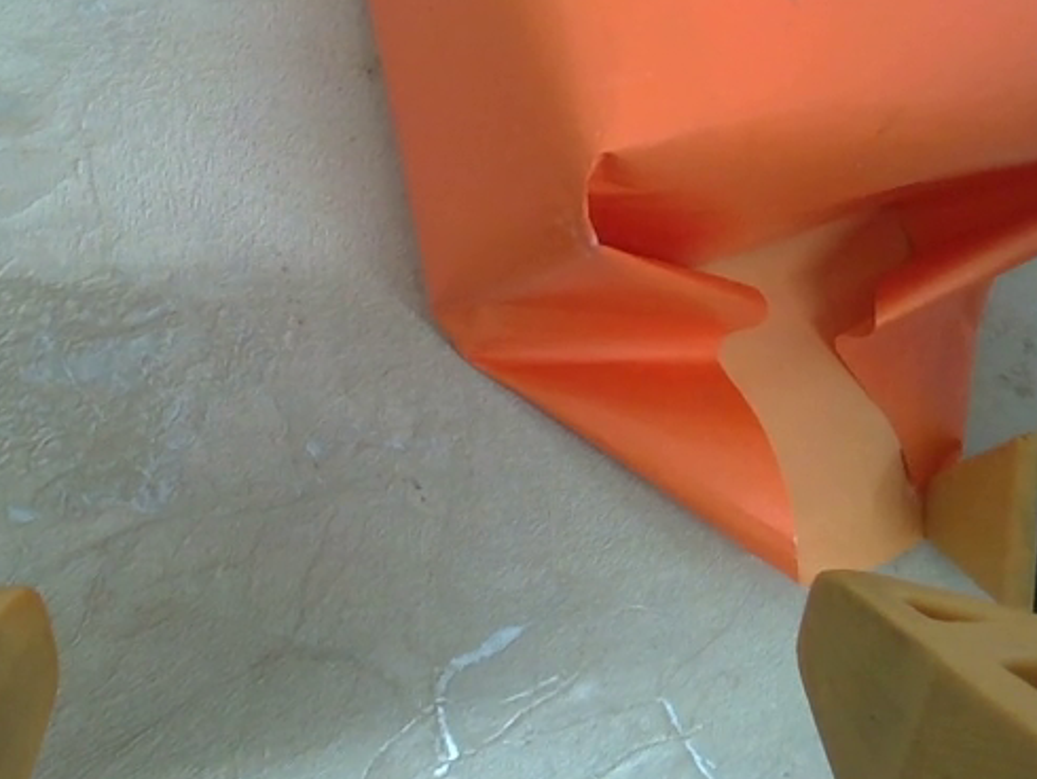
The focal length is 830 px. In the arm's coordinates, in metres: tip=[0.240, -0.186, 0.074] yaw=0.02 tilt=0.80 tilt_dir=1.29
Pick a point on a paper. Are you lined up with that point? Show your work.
Paper: pixel (697, 66)
Going straight down, the gripper lands at: (322, 596)
Offset right in the picture ≈ 0.032 m
Offset up in the picture ≈ 0.067 m
Picture right, in the arm's axes = (cos(yaw), sin(yaw)) = (cos(0.02), sin(0.02)) = (1.000, 0.020)
Picture up, in the arm's axes = (-sin(yaw), cos(yaw)) = (-0.020, 1.000)
Move = offset right × picture right + offset up × picture up = 0.032 × (1.000, 0.020) + 0.067 × (-0.020, 1.000) = (0.031, 0.068) m
Target = tip + move = (0.240, -0.186) + (0.031, 0.068) = (0.271, -0.118) m
Length of the move = √(0.031² + 0.068²) = 0.075 m
Lined up (within 0.02 m)? 0.075 ≥ 0.02, so no
